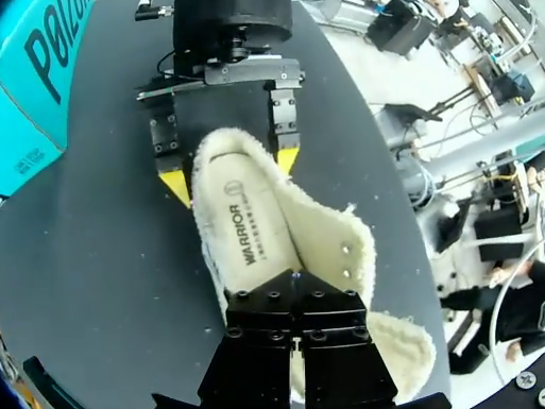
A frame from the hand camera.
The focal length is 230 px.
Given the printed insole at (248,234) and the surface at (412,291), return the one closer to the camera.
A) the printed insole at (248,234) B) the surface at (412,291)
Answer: A
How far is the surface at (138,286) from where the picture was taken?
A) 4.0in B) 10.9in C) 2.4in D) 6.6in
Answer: D
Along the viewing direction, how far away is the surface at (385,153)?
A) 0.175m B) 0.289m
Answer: B
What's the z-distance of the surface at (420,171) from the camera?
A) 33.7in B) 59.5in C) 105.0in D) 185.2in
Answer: A
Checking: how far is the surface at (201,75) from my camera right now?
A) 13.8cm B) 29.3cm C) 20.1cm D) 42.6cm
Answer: A
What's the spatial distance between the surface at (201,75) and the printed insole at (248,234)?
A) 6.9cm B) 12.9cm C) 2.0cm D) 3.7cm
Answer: B
